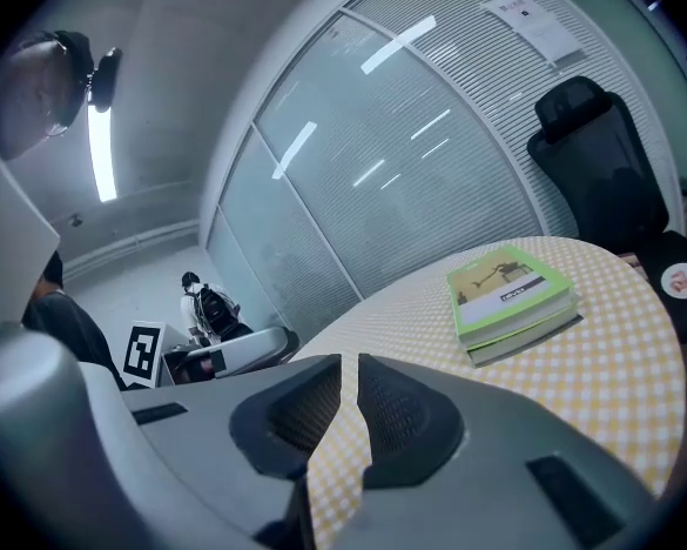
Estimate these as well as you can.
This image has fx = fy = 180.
[request] how far away is point (303, 259) from point (431, 195)
1) 1.59 m
2) 4.20 m
3) 0.98 m
4) 2.59 m
[reply] 3
[request] Length of the straight line joining point (329, 300) and point (371, 348)?
1) 0.95 m
2) 1.76 m
3) 0.52 m
[reply] 1
[request] which one closer to camera, point (371, 348) or point (329, 300)?
1) point (371, 348)
2) point (329, 300)
[reply] 1
[request] Distance of point (431, 195) from the lens?
1) 0.52 m
2) 1.09 m
3) 0.36 m
4) 0.75 m
[reply] 4
